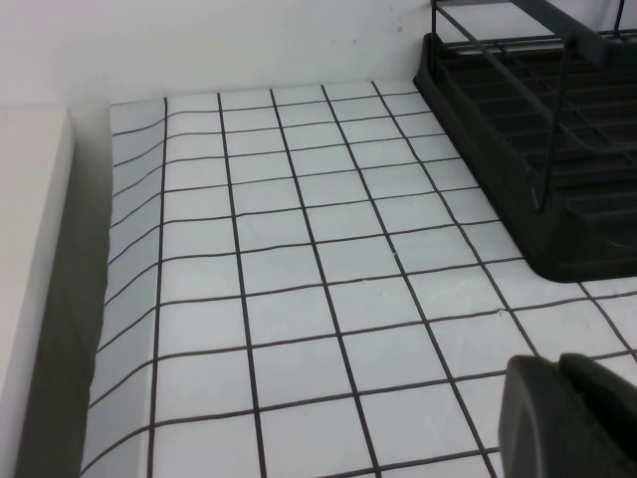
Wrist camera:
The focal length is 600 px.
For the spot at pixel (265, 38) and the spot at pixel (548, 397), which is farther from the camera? The spot at pixel (265, 38).
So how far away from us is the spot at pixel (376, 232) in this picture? ~0.388 metres.
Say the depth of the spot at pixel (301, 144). ~0.479 metres.
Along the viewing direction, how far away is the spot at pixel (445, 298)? ~0.341 metres.
